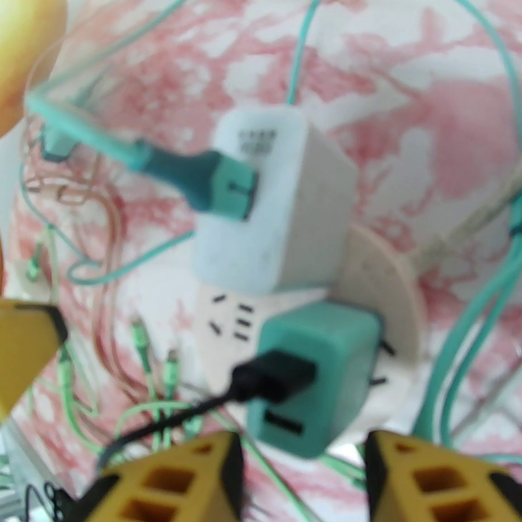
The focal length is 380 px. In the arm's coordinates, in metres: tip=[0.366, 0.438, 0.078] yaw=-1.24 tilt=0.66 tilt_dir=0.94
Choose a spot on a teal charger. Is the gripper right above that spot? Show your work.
Teal charger: pixel (315, 377)
Where the gripper would land: (316, 449)
Gap right in the picture ~ 0.000 m
Gap up in the picture ~ 0.022 m
Picture right, in the arm's axes = (cos(yaw), sin(yaw)) = (cos(-1.24), sin(-1.24)) = (0.325, -0.946)
Picture up, in the arm's axes = (-sin(yaw), cos(yaw)) = (0.946, 0.325)
Move = gap right * picture right + gap up * picture up = 0.000 * (0.325, -0.946) + 0.022 * (0.946, 0.325) = (0.021, 0.007) m
New position = tip + move = (0.366, 0.438) + (0.021, 0.007) = (0.387, 0.445) m
Length of the move = sqrt(0.021**2 + 0.007**2) = 0.022 m
Lined up (within 0.02 m)? 0.022 >= 0.02, so no
